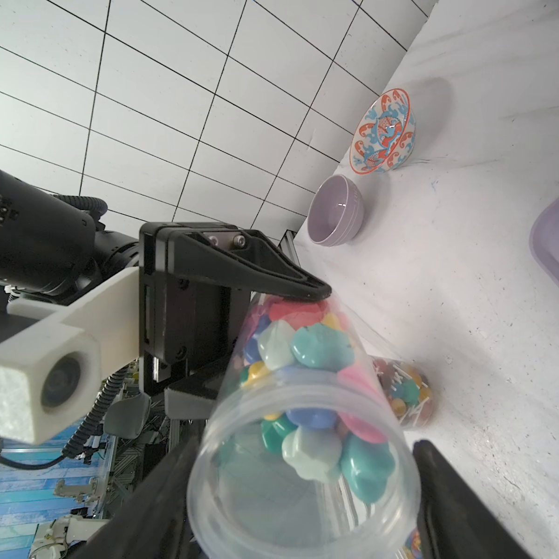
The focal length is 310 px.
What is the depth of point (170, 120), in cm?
56.2
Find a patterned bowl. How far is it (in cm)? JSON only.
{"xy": [386, 129], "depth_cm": 49.1}
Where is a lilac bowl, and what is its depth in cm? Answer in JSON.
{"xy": [327, 210], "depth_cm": 57.0}
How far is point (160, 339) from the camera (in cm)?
17.6
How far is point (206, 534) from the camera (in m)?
0.079
